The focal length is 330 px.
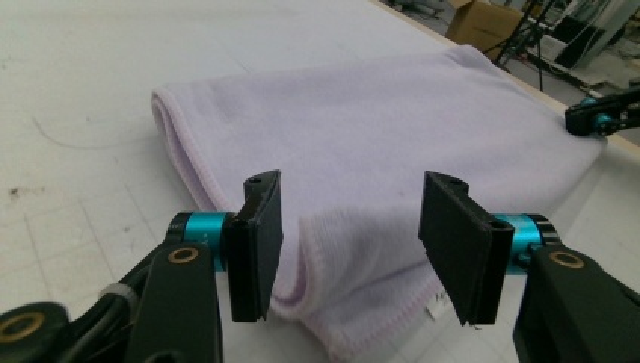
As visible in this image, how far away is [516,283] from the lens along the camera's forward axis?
0.181 meters

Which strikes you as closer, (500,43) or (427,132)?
(427,132)

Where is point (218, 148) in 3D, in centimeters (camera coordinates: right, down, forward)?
(-5.4, -1.7, 17.3)

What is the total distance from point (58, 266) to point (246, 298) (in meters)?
0.102

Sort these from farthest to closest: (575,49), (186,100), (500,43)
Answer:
(575,49) → (500,43) → (186,100)

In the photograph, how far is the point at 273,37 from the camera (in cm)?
33.7

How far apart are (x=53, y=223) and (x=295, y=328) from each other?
11.3cm

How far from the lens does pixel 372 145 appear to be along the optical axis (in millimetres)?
218

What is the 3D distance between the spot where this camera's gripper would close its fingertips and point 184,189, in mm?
98

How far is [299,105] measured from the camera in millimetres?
224

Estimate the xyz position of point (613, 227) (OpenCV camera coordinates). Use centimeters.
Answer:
(22.1, 3.5, 24.5)

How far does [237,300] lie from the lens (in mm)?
73

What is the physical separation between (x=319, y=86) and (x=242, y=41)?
11.9cm

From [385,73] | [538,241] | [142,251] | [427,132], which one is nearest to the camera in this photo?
[538,241]

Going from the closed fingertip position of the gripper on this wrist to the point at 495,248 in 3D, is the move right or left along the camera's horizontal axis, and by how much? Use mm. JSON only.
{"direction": "right", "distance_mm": 28}

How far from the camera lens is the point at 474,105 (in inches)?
11.77

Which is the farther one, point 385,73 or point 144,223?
point 385,73

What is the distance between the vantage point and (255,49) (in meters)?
0.306

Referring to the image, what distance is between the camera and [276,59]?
0.991 feet

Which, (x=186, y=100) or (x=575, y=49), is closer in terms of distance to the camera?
(x=186, y=100)

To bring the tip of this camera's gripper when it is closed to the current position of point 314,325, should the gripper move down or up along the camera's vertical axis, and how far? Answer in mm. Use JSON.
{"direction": "down", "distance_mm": 40}

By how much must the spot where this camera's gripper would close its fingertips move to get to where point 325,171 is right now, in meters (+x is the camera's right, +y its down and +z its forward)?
(-0.007, -0.013, 0.077)

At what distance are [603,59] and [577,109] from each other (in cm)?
383.3

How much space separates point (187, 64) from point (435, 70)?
0.231 m

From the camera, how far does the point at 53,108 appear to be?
18.8 cm

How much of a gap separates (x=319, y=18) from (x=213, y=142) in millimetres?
304

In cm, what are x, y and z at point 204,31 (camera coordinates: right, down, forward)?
(-10.9, -14.1, 30.6)
